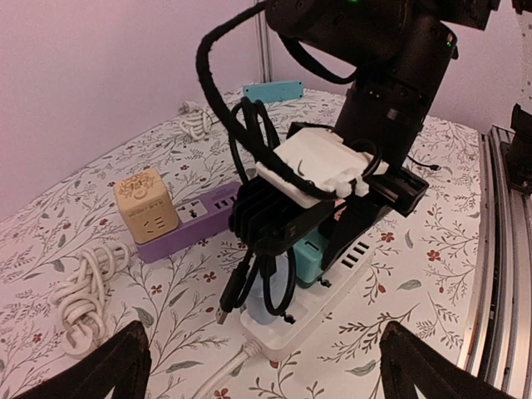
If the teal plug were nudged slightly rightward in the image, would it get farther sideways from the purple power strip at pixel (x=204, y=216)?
yes
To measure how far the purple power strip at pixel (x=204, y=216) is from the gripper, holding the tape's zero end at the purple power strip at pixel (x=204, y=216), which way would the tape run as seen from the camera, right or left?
right
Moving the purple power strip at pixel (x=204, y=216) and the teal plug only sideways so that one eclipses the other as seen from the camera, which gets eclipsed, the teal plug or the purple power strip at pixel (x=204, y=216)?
the purple power strip
